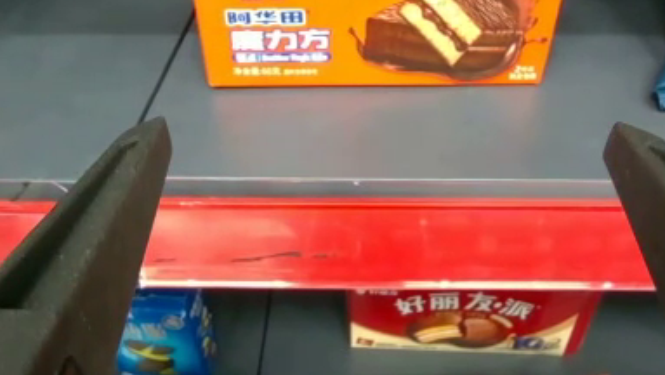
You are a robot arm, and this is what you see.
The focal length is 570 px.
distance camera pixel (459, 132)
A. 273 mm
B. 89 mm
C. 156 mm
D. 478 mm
A

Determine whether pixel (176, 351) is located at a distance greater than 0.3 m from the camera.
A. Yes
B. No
A

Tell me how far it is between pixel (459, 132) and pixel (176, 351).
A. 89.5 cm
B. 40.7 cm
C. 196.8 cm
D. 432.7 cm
B

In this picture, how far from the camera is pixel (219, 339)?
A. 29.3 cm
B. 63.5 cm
B

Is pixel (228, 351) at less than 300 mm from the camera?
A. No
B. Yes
A

